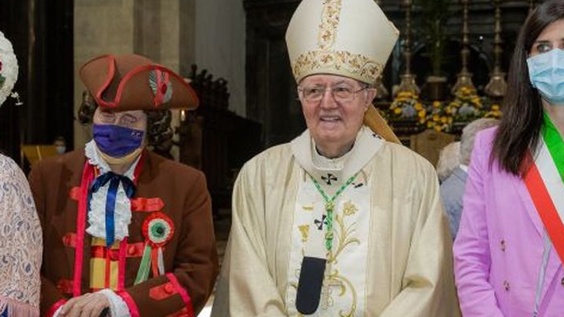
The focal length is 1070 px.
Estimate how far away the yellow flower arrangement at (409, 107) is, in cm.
839.8
